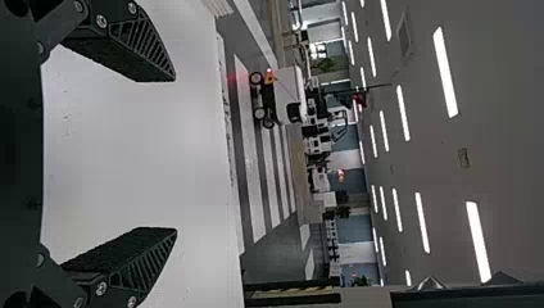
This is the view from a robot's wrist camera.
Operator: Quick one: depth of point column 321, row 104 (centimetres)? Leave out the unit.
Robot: 954.3
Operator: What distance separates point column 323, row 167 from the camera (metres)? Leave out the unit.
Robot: 9.651
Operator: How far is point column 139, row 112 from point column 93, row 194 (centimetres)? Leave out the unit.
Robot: 12.5
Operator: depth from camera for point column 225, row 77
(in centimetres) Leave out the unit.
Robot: 293.3
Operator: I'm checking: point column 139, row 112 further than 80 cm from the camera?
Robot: No.
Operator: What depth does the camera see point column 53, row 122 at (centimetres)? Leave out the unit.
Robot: 23.7
